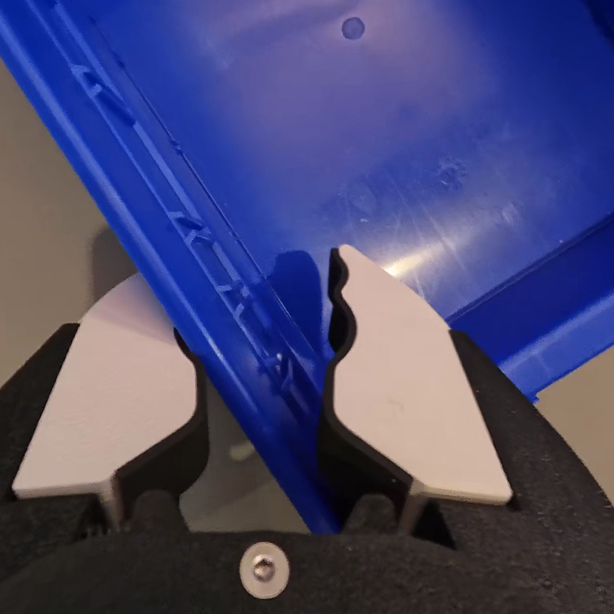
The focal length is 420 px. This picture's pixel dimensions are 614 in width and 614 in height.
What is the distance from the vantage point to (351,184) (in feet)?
0.597

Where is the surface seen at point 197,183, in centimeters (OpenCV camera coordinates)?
(-4.8, -5.5, 17.5)

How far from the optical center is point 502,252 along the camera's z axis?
7.42 inches

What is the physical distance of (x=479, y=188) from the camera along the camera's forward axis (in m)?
0.186

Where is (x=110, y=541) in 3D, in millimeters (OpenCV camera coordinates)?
(-24, 29, 52)

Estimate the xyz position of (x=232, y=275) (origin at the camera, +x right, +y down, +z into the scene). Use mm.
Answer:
(-22, -10, 123)

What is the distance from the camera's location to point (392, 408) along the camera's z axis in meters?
0.078

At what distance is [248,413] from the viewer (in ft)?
0.304

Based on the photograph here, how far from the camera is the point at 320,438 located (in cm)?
8.1

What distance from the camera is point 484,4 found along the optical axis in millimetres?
179

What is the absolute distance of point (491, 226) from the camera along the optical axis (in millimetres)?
187

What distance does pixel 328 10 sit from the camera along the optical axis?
0.571 feet

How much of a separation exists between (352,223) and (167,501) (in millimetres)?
145

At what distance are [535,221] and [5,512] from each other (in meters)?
0.203
